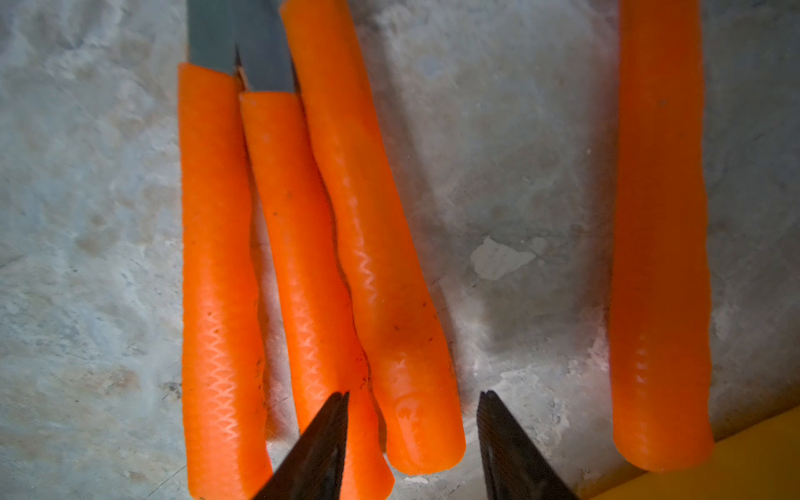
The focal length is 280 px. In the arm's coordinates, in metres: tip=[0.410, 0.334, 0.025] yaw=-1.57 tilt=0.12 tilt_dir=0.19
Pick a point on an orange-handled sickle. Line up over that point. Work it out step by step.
Orange-handled sickle: at (398, 327)
Where the gripper would land: (409, 407)
Offset right in the picture ≈ -0.003 m
Offset up in the picture ≈ 0.028 m
Picture right, in the arm's axes = (cos(yaw), sin(yaw)) = (cos(-1.57), sin(-1.57)) = (0.001, -1.000)
Picture up, in the arm's axes = (-sin(yaw), cos(yaw)) = (1.000, 0.001)
Move = offset right × picture right + offset up × picture up = -0.003 × (0.001, -1.000) + 0.028 × (1.000, 0.001) = (0.028, 0.003) m
Goal = tip + move = (0.410, 0.334) + (0.028, 0.003) = (0.438, 0.337) m
Distance to move = √(0.028² + 0.003²) = 0.028 m
Lined up before the move (within 0.02 m)? 0.028 ≥ 0.02, so no
